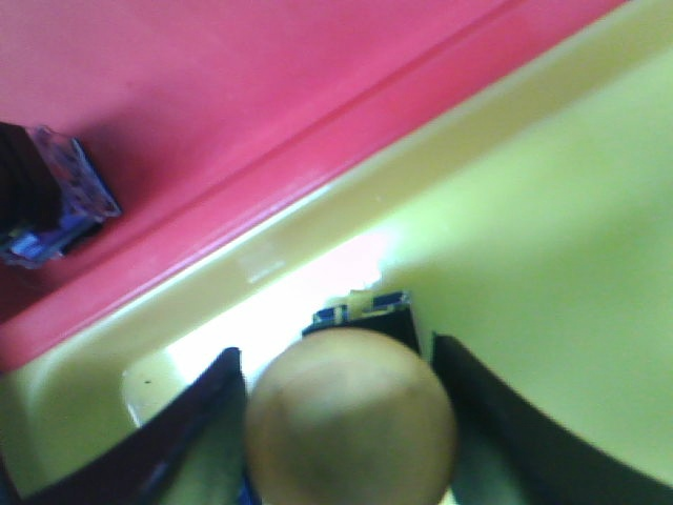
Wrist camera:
Between the yellow button at x=353, y=421 and the yellow tray at x=547, y=210, which is at greater depth? -> The yellow tray.
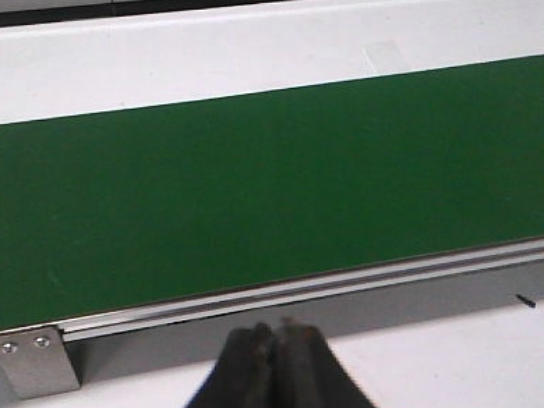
Between the point at x=165, y=36 and the bare green conveyor belt at x=244, y=191, which is at greater depth? -> The point at x=165, y=36.
